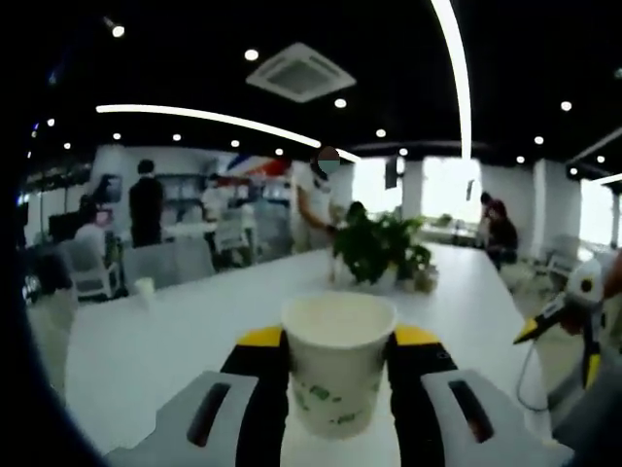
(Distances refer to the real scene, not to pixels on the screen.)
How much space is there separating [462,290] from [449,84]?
124.29 inches

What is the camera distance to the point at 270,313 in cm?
61.3

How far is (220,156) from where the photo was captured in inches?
210.67

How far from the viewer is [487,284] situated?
830mm

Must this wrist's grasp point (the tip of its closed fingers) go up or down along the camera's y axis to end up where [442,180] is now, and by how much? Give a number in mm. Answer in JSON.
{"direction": "up", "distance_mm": 1694}

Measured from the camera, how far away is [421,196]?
215.91 inches

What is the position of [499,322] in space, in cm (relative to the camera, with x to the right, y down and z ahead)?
(57.3, 28.4, 49.4)

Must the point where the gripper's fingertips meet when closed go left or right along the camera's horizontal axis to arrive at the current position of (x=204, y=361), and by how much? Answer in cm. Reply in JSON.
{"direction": "left", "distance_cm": 28.2}

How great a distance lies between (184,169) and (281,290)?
5.813 meters

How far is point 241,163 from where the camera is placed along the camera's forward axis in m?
5.946

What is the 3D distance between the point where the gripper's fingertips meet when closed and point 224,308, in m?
0.620

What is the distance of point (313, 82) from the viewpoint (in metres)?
1.940

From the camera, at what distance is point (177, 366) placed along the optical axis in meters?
0.297

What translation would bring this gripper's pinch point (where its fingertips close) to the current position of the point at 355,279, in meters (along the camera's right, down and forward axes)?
(0.115, 0.139, 0.838)

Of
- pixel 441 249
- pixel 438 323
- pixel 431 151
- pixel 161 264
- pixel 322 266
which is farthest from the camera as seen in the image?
pixel 431 151

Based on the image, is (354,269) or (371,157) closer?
(354,269)

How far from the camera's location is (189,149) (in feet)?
14.679

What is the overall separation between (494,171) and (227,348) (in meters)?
6.329

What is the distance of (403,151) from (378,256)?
576.5 cm

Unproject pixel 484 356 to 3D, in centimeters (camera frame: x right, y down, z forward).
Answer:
(38.9, 29.7, 35.6)

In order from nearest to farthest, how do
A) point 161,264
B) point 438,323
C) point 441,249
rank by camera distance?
point 438,323
point 161,264
point 441,249

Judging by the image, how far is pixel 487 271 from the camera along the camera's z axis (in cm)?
102.7

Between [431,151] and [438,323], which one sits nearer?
[438,323]

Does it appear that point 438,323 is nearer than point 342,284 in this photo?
Yes

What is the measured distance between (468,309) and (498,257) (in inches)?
120.25

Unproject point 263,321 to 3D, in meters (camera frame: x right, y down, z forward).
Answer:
(-0.200, 0.243, 0.558)

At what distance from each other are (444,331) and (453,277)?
0.556 metres
